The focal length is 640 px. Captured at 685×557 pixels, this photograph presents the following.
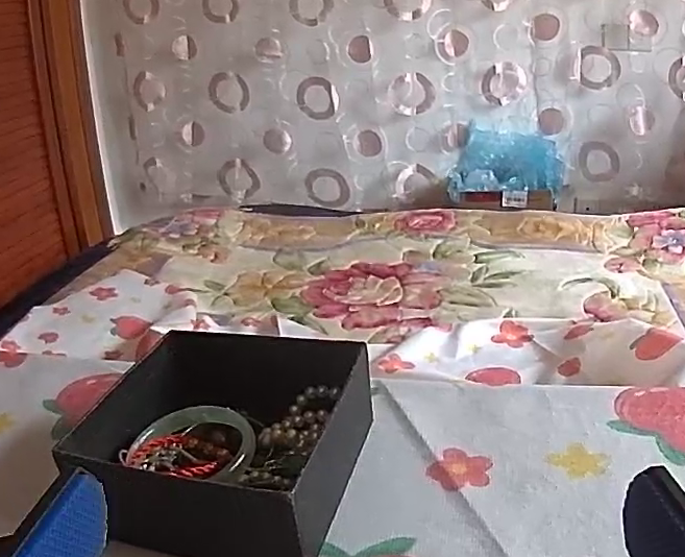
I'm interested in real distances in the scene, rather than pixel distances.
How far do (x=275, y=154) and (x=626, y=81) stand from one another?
1242 mm

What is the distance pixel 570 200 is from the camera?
2.066m

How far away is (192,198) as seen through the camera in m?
2.399

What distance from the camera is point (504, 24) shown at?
194.6 cm

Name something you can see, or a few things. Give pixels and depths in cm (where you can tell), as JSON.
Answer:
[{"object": "black open box", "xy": [223, 512], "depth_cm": 26.2}, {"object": "red beaded string", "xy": [176, 457]}]

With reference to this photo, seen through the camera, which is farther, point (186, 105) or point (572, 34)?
point (186, 105)

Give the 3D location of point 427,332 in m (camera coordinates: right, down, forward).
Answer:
(0.134, 0.084, 1.002)

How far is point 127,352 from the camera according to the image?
0.994m

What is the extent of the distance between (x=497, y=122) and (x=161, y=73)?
1224mm

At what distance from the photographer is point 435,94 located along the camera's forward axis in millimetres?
2083

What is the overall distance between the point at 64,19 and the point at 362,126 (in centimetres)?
117.3

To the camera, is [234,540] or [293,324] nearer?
[234,540]

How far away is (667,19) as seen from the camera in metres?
1.765

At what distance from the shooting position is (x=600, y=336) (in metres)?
0.868

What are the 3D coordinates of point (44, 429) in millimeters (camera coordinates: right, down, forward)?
(-205, 102, 399)

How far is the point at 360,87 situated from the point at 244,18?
1.564 ft

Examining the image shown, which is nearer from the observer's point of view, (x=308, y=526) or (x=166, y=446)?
(x=308, y=526)

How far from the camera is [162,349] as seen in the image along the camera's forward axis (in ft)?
1.246
